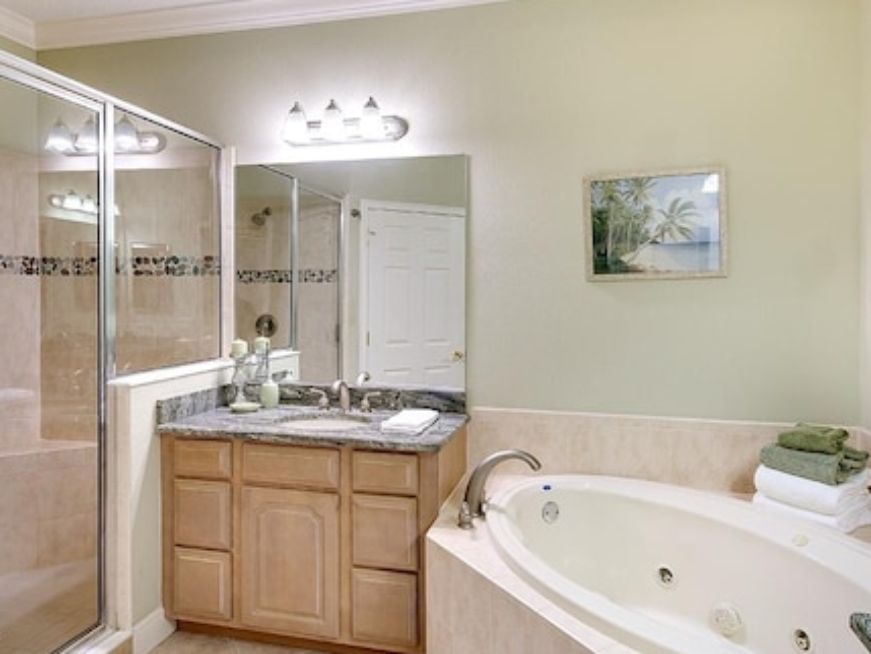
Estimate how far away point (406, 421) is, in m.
2.709
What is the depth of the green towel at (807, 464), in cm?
233.0
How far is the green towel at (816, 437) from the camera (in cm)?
240.7
